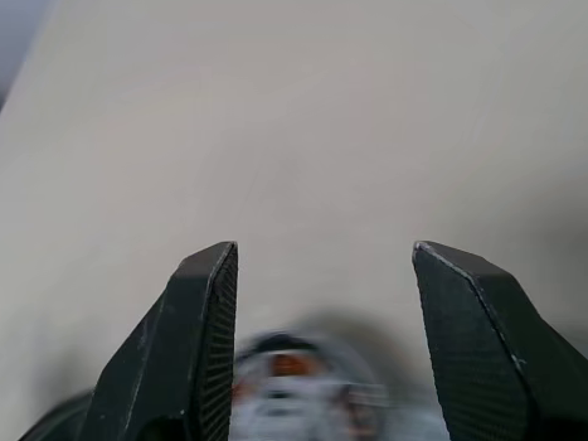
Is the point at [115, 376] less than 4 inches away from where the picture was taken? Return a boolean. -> True
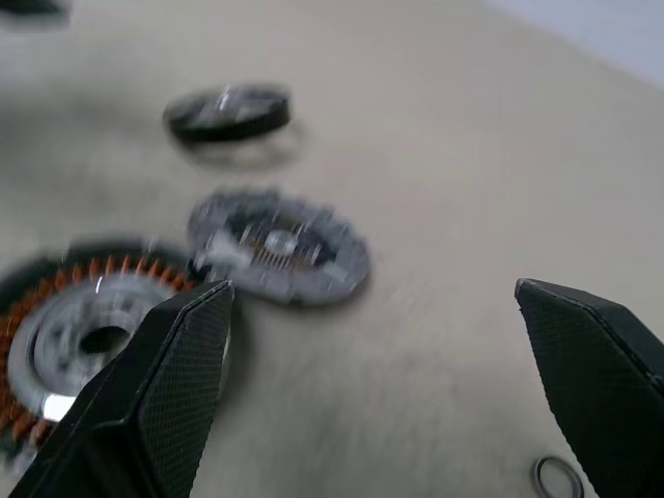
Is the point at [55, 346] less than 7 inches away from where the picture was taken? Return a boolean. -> True
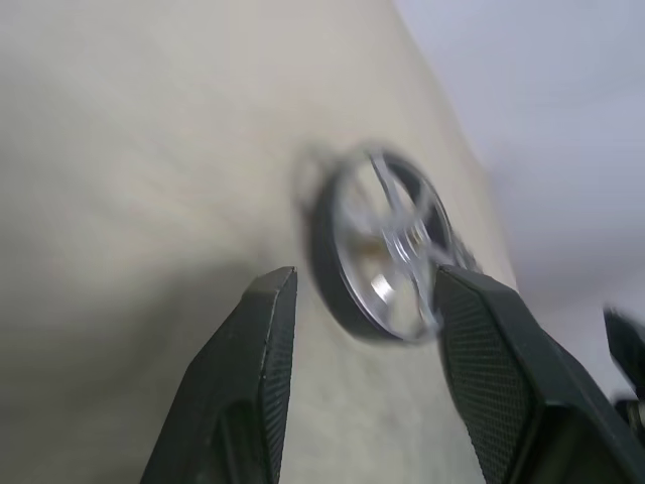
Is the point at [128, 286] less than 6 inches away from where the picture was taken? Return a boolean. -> True
